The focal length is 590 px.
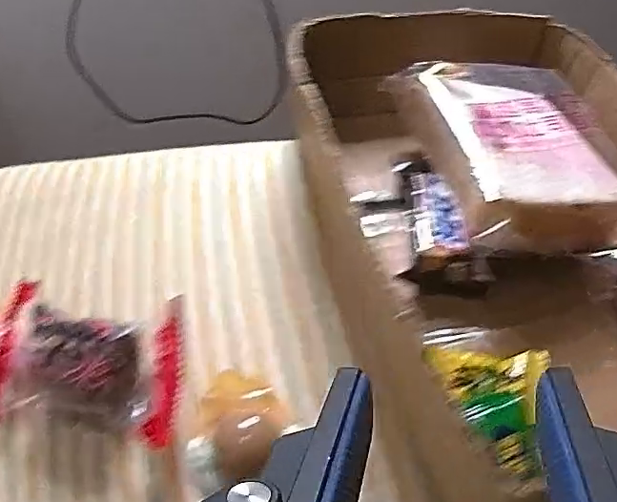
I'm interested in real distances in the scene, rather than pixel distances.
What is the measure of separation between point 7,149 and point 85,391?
0.547 meters

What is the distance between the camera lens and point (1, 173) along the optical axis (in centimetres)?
29.6

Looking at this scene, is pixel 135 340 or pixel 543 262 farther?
pixel 543 262

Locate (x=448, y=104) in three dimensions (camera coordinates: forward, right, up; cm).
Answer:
(26.6, 6.5, 7.0)

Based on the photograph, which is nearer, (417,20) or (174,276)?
(174,276)

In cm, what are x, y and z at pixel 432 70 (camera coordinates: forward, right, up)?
(28.3, 6.0, 9.2)

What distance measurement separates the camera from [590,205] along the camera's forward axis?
0.748 ft

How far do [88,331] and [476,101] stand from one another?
200 millimetres

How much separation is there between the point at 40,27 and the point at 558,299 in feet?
1.787

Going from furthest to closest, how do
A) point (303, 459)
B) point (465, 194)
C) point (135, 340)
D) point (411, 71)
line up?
1. point (411, 71)
2. point (465, 194)
3. point (135, 340)
4. point (303, 459)

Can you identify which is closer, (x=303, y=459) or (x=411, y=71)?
(x=303, y=459)

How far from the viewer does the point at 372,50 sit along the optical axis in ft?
1.028

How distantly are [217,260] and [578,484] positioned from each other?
20.3 centimetres

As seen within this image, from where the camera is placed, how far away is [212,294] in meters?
0.248

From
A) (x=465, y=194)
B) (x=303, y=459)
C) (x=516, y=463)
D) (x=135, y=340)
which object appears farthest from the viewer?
(x=465, y=194)

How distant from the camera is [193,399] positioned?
8.42 inches

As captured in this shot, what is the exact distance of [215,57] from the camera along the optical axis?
59.4cm

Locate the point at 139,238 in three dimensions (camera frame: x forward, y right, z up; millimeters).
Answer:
(268, -80, 5)

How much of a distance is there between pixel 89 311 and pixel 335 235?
0.111 m

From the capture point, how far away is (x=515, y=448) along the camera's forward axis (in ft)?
0.604

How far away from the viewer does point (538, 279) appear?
24.9cm

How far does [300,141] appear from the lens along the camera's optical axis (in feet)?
1.000

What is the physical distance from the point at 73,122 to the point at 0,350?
1.527 ft
